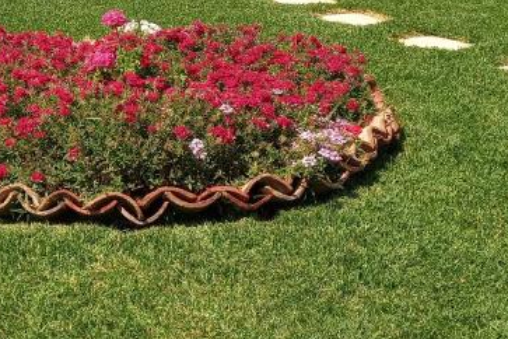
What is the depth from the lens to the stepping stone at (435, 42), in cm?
548.8
